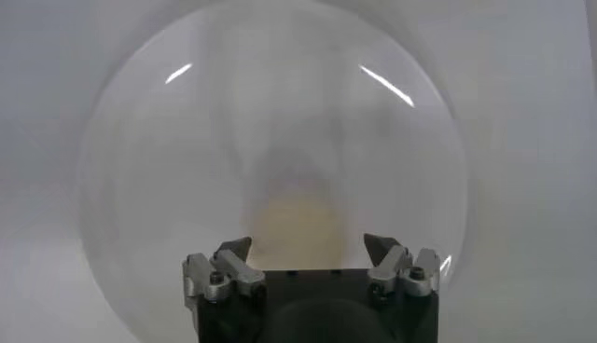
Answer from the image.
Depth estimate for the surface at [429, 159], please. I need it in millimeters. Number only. 277
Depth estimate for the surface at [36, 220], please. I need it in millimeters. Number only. 257
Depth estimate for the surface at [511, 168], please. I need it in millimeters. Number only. 293
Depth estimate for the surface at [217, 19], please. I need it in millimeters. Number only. 258
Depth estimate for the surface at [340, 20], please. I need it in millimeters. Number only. 267
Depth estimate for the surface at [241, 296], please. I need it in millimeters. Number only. 146
